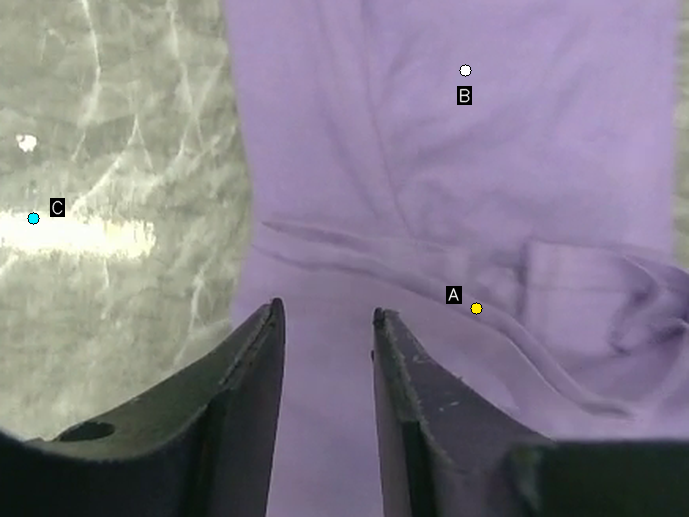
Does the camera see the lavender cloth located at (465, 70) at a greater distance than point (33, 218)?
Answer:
yes
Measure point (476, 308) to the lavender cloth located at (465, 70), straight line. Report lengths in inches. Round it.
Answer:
5 inches
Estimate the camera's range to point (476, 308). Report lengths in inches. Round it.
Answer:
11 inches
